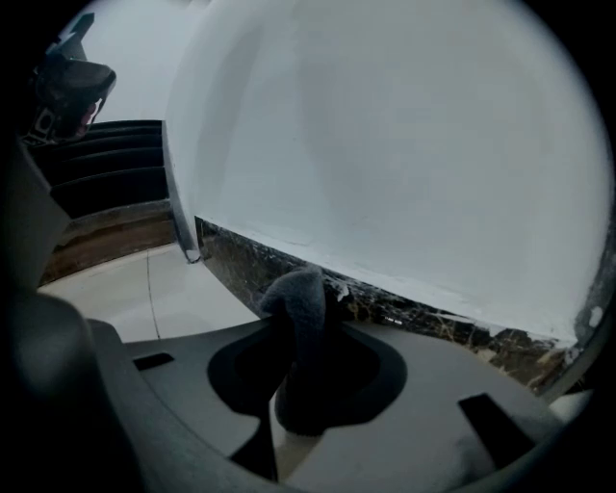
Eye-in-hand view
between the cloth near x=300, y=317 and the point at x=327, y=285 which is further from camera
the point at x=327, y=285
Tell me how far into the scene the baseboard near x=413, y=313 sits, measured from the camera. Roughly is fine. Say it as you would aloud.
eight centimetres
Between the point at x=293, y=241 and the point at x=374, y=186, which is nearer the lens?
the point at x=374, y=186
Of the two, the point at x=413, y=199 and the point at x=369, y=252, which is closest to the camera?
the point at x=413, y=199
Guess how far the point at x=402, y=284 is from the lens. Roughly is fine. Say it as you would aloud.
nine centimetres
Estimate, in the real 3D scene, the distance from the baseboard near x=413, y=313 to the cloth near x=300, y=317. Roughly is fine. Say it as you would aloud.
eight centimetres
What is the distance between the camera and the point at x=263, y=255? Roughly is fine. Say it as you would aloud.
sixteen centimetres
